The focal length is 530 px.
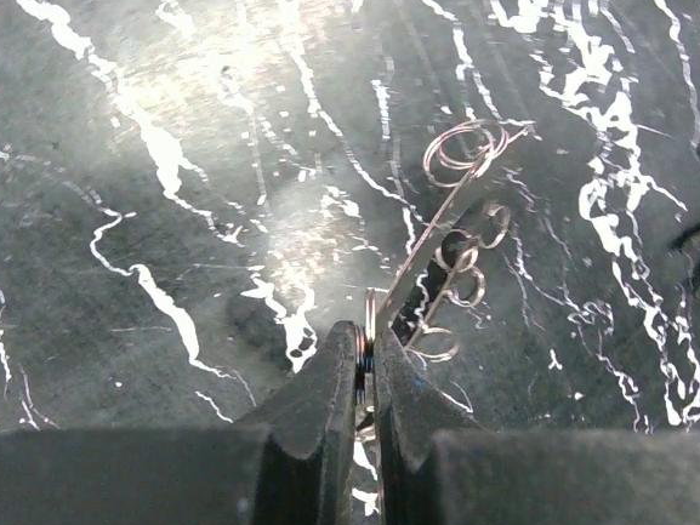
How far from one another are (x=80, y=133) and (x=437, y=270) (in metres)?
0.17

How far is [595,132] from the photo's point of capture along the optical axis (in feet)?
0.96

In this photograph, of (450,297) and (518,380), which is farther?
(518,380)

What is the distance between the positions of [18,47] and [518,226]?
0.24 m

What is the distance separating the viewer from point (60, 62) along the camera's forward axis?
20.0 centimetres

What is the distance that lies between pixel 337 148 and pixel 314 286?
0.07m

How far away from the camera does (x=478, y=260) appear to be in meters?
0.28

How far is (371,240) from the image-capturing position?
0.26m

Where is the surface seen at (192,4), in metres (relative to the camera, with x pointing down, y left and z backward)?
(-0.102, 0.062, -0.211)

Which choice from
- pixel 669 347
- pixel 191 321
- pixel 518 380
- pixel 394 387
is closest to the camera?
pixel 394 387

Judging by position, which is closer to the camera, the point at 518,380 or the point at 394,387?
the point at 394,387

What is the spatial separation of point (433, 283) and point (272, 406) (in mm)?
195

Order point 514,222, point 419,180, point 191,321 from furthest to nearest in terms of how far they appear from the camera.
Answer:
point 514,222 → point 419,180 → point 191,321

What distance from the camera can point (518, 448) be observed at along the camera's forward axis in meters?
0.03

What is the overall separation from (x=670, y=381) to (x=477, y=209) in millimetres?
210

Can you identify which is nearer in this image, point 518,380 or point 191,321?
point 191,321

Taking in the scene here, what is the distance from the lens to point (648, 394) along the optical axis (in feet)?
1.15

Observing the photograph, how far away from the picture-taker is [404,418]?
0.08m

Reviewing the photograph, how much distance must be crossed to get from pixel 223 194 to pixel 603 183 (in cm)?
21.7

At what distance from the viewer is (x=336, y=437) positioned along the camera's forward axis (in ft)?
0.23

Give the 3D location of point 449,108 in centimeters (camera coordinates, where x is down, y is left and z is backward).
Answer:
(-7.6, -5.0, -25.9)

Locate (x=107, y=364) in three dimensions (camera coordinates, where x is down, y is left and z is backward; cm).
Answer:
(4.3, 10.2, -22.4)

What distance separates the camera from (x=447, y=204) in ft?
0.88
